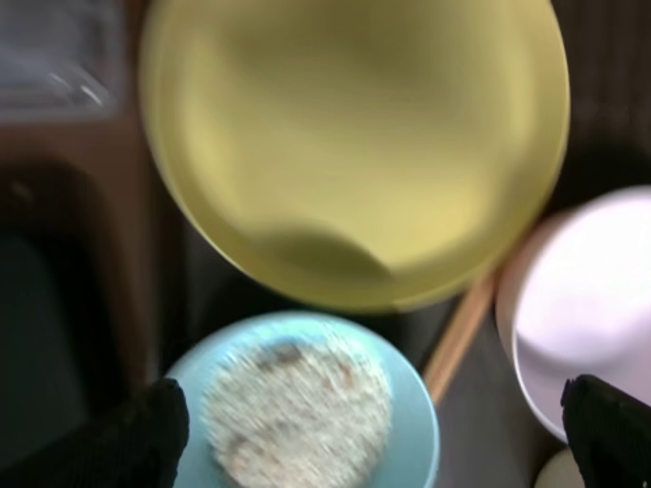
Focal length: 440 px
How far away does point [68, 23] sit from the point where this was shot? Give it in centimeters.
About 19.9 cm from the camera.
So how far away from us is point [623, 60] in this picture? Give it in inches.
Maybe 8.3 in.
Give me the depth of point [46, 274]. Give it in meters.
Around 0.214 m.
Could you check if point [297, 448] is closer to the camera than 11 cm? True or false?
False
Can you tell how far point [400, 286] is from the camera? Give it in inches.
Close to 8.1 in.
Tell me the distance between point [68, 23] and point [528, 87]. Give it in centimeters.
Approximately 20.6 cm.
